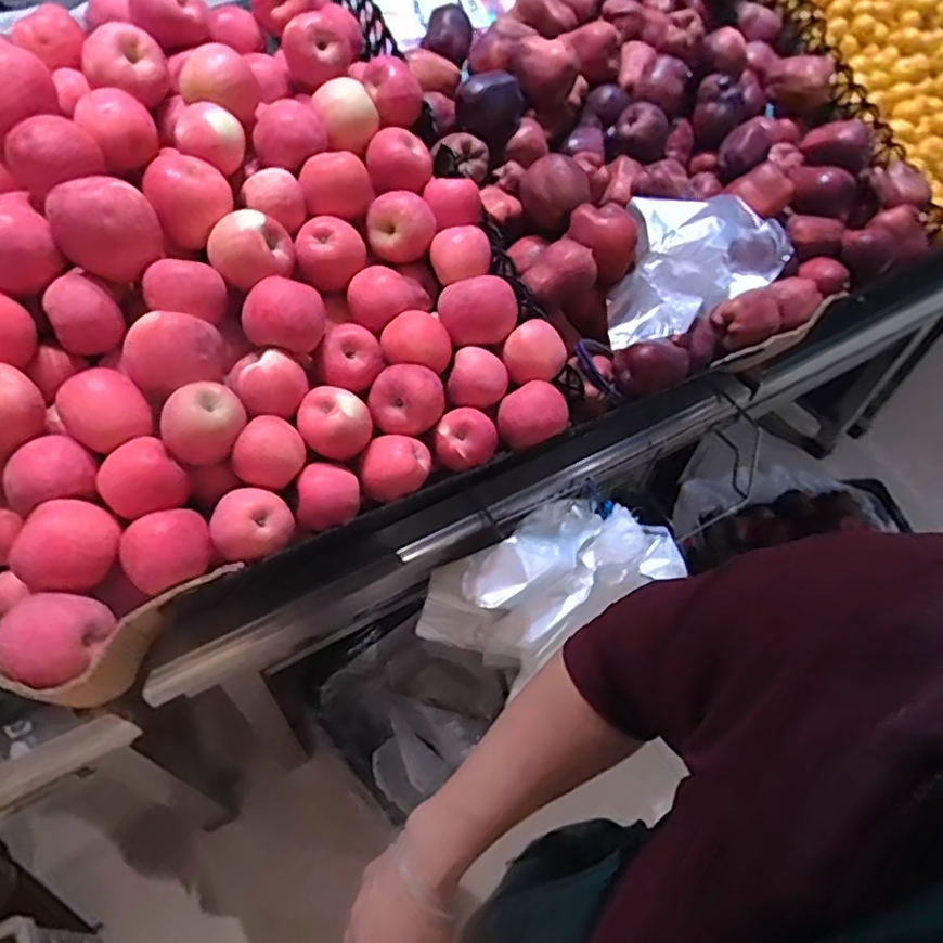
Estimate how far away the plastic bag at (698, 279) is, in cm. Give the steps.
Edges: (611, 349), (782, 228)
True size: about 27.2 cm
Apparent size = sqrt((782 - 611)^2 + (349 - 228)^2) = 209 px
Focal length: about 640 px
Depth = focal length * true size / apparent size = 640 * 27.2 / 209 = 83.3 cm
